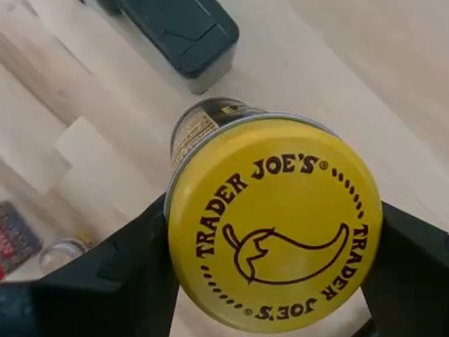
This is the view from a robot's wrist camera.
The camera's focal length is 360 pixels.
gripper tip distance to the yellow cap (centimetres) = 3.5
